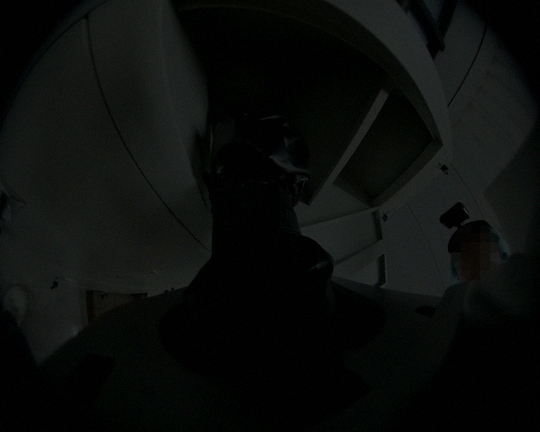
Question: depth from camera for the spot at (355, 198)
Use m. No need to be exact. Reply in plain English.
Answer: 0.32m from the camera.

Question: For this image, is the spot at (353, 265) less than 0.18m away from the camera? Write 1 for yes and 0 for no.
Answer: 0

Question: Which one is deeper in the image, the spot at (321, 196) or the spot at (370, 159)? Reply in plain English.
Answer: The spot at (370, 159) lies farther out.

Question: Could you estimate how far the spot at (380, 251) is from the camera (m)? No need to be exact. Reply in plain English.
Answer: The depth is 0.30m.

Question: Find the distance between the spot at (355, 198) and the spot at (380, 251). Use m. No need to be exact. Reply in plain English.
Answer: I get 0.18m.

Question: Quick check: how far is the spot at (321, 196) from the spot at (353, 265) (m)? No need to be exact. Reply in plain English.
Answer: Roughly 0.19m in a straight line.

